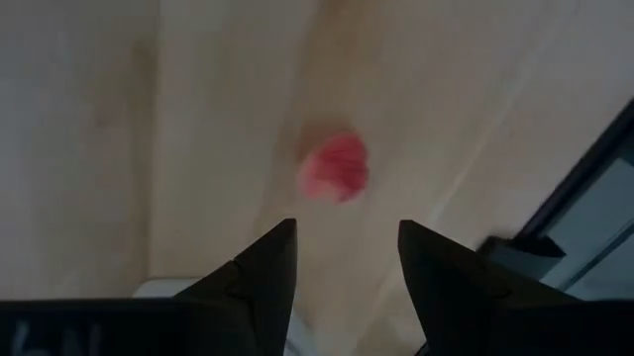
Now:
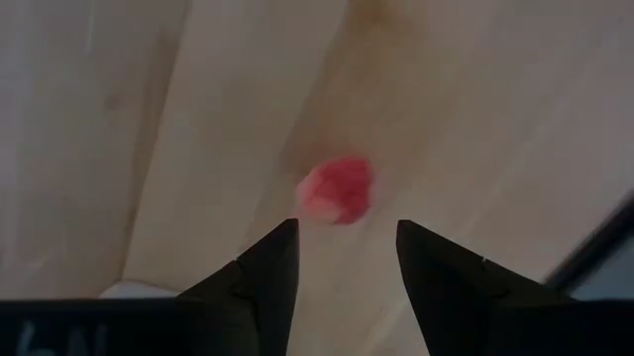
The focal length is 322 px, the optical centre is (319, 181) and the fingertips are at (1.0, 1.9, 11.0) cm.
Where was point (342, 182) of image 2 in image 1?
[339, 163]
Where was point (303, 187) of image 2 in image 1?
[303, 172]
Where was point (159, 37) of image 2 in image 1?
[135, 51]
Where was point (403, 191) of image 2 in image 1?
[396, 161]
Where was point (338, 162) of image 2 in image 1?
[333, 142]
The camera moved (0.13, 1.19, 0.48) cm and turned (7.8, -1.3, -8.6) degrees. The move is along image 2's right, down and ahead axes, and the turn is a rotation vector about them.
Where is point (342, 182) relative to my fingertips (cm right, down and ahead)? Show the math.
In image 1: (339, 163)
Lens distortion: small
Corrected for the turn = (339, 163) rotated by (-7.8, 1.3, 8.6) degrees = (346, 211)
Shift in y = 211 - 182 = 29 px
Pixels from centre = 211 - 181 = 30 px
Depth = (focal length × move down - pixels from centre × move ahead) / shift = (322 × 1.19 - 30 × 0.48) / 29 = (383.18 - 14.4) / 29 = 368.78 / 29 = 12.7 cm
Right of the camera = (x - centre x) × depth / focal length = (342 - 319) × 12.7 / 322 = 0.9 cm
Down from the camera = (y - centre y) × depth / focal length = (182 - 181) × 12.7 / 322 = 0.0 cm
Offset = (right, down, depth) - fingertips = (0.9, 0.0, 12.7) - (1.0, 1.9, 11.0) = (-0.1, -1.9, 1.7) cm
Between the fingers? no
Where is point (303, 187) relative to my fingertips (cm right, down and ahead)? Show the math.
In image 1: (303, 172)
Lens distortion: small
Corrected for the turn = (303, 172) rotated by (-7.8, 1.3, 8.6) degrees = (308, 214)
Shift in y = 214 - 187 = 27 px
Pixels from centre = 214 - 181 = 33 px
Depth = (focal length × move down - pixels from centre × move ahead) / shift = (322 × 1.19 - 33 × 0.48) / 27 = (383.18 - 15.84) / 27 = 367.34 / 27 = 13.6 cm
Right of the camera = (x - centre x) × depth / focal length = (303 - 319) × 13.6 / 322 = -0.7 cm
Down from the camera = (y - centre y) × depth / focal length = (187 - 181) × 13.6 / 322 = 0.3 cm
Offset = (right, down, depth) - fingertips = (-0.7, 0.3, 13.6) - (1.0, 1.9, 11.0) = (-1.7, -1.6, 2.6) cm
Between the fingers? no
